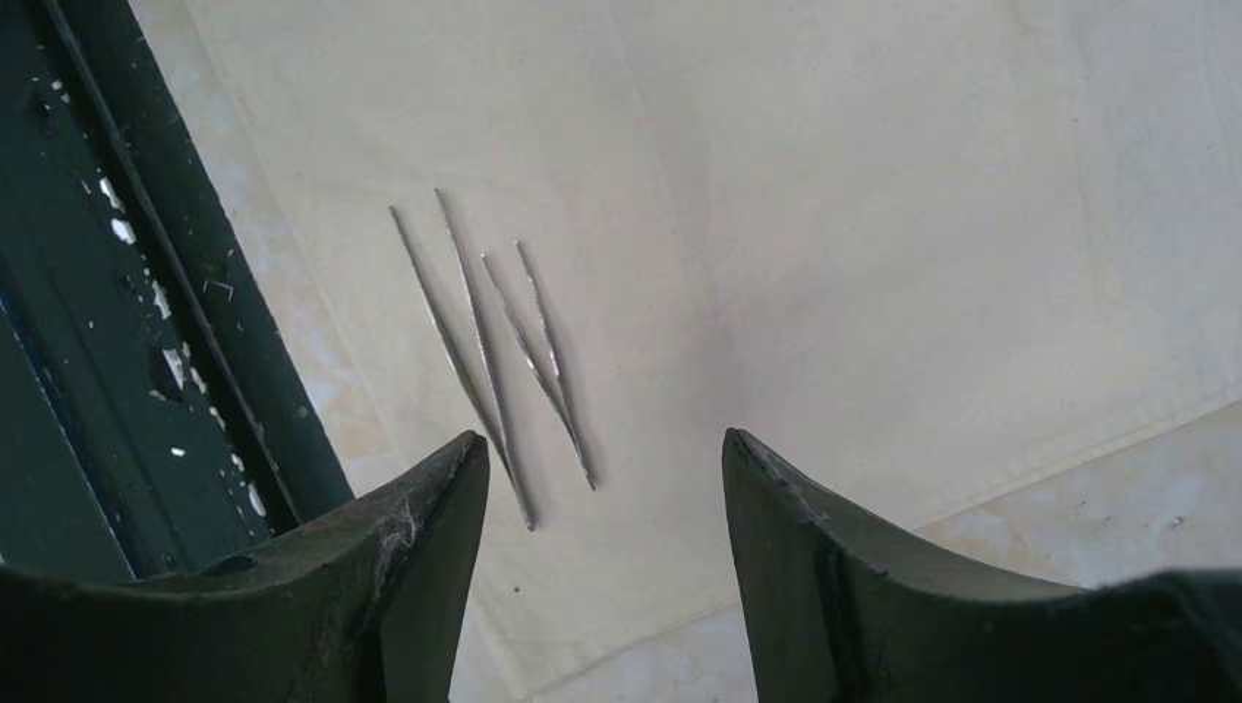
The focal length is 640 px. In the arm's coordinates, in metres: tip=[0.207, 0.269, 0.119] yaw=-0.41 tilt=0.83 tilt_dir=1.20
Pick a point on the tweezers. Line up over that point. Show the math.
Tweezers: at (482, 340)
Where the gripper would land: (620, 396)
Offset right in the image ≈ -0.055 m
Offset up in the image ≈ 0.022 m
Image right, in the arm's axes = (cos(yaw), sin(yaw)) = (cos(-0.41), sin(-0.41)) = (0.917, -0.399)
Image up, in the arm's axes = (-sin(yaw), cos(yaw)) = (0.399, 0.917)
Move = offset right × image right + offset up × image up = -0.055 × (0.917, -0.399) + 0.022 × (0.399, 0.917) = (-0.042, 0.042) m
Goal = tip + move = (0.207, 0.269) + (-0.042, 0.042) = (0.165, 0.311) m
Distance to move = √((-0.042)² + 0.042²) = 0.059 m
Lined up already (within 0.02 m)? 0.059 ≥ 0.02, so no
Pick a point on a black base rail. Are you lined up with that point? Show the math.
Black base rail: at (132, 293)
Where the gripper would land: (620, 396)
Offset right in the image ≈ -0.205 m
Offset up in the image ≈ 0.041 m
Image right, in the arm's axes = (cos(yaw), sin(yaw)) = (cos(-0.41), sin(-0.41)) = (0.917, -0.399)
Image up, in the arm's axes = (-sin(yaw), cos(yaw)) = (0.399, 0.917)
Move = offset right × image right + offset up × image up = -0.205 × (0.917, -0.399) + 0.041 × (0.399, 0.917) = (-0.172, 0.119) m
Goal = tip + move = (0.207, 0.269) + (-0.172, 0.119) = (0.035, 0.388) m
Distance to move = √((-0.172)² + 0.119²) = 0.209 m
Lined up (within 0.02 m)? 0.209 ≥ 0.02, so no
